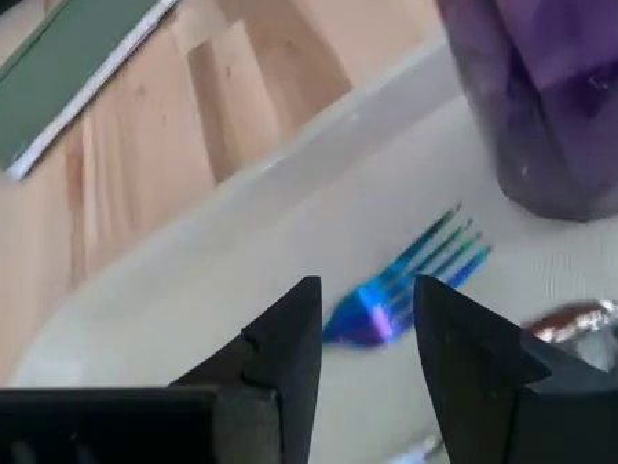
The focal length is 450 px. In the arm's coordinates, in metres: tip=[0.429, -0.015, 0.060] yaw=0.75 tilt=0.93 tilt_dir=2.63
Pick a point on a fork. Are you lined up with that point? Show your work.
Fork: at (372, 317)
Going straight down, the gripper lands at: (431, 348)
Error right in the image ≈ -0.021 m
Error up in the image ≈ 0.013 m
Image right, in the arm's axes = (cos(yaw), sin(yaw)) = (cos(0.75), sin(0.75)) = (0.732, 0.682)
Image up, in the arm's axes = (-sin(yaw), cos(yaw)) = (-0.682, 0.732)
Move = error right * image right + error up * image up = -0.021 * (0.732, 0.682) + 0.013 * (-0.682, 0.732) = (-0.024, -0.005) m
Target = tip + move = (0.429, -0.015) + (-0.024, -0.005) = (0.405, -0.020) m
Length of the move = sqrt((-0.024)^2 + (-0.005)^2) = 0.025 m
Lined up (within 0.02 m)? 0.025 >= 0.02, so no
